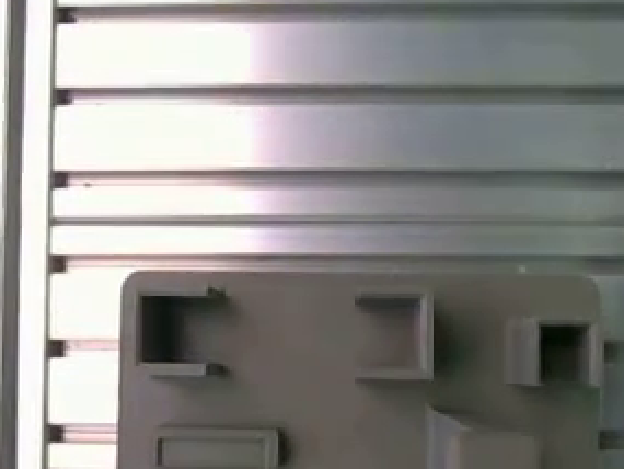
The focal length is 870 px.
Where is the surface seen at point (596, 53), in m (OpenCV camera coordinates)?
(0.133, -0.084, 0.414)

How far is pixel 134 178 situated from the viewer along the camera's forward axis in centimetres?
41.8

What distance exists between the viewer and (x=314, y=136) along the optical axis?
16.34 inches

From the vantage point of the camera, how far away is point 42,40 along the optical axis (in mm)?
426

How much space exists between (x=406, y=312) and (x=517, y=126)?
0.102 metres

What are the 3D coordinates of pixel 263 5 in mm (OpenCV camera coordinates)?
(-23, -108, 426)

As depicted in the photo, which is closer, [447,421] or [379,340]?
[447,421]

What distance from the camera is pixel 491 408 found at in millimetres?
387

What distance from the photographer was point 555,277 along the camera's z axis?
1.296 ft

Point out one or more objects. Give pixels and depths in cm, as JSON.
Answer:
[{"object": "slatted desk", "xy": [386, 51], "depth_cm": 41.9}, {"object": "grey block", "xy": [342, 380], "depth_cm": 39.1}]

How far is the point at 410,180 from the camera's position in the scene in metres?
0.411

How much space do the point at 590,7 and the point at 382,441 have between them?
224mm

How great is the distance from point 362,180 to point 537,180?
0.267 ft

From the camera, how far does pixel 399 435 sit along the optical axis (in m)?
0.387

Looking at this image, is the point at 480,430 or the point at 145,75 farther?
the point at 145,75

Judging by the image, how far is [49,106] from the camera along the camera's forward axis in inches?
16.62

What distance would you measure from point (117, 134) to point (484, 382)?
0.207 m

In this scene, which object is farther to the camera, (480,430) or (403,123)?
(403,123)
